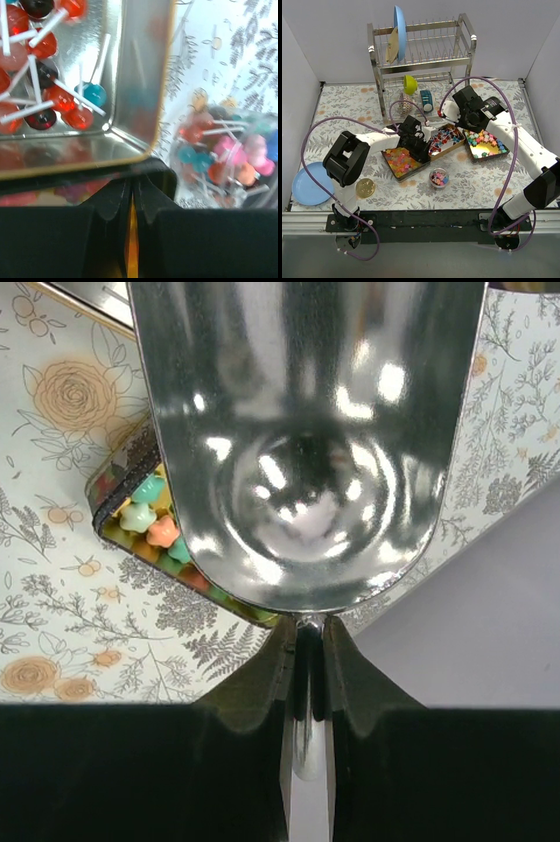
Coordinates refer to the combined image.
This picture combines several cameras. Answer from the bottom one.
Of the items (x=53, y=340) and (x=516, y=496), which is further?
(x=516, y=496)

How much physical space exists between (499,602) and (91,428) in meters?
0.47

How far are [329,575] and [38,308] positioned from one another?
229mm

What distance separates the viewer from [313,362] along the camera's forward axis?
90 millimetres

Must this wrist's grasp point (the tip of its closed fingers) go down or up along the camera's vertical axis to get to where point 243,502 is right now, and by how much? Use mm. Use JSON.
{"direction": "up", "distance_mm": 34}

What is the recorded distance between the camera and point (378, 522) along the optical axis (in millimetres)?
108

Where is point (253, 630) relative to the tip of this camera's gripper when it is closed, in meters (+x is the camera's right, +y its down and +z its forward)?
(-0.036, 0.046, 0.303)

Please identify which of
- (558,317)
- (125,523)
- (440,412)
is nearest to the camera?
(440,412)

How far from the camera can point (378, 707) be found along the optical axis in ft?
0.25

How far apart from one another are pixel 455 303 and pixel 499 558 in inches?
21.22

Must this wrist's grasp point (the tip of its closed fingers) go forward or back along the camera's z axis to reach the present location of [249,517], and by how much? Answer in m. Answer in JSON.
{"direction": "back", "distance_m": 0.043}

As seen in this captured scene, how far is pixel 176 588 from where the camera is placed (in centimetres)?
38.3

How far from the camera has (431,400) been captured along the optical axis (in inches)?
3.68

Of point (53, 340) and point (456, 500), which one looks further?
point (456, 500)

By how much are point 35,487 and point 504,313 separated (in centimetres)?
38.1

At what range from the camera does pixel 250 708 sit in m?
0.08

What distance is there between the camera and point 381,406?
0.10 meters

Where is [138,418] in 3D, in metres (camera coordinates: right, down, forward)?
(-0.088, -0.089, 0.293)

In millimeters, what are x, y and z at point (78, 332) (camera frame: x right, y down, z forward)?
(-108, -123, 255)

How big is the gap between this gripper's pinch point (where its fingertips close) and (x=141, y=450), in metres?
0.18

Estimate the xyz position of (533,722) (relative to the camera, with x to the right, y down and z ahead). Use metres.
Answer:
(0.018, 0.012, 0.032)

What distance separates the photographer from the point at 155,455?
10.21 inches

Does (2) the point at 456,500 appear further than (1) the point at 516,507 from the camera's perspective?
No

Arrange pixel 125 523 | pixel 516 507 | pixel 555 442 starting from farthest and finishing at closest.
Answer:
pixel 516 507 > pixel 555 442 > pixel 125 523

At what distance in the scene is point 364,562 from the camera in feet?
0.36

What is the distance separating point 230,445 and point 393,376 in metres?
0.04

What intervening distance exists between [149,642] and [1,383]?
225mm
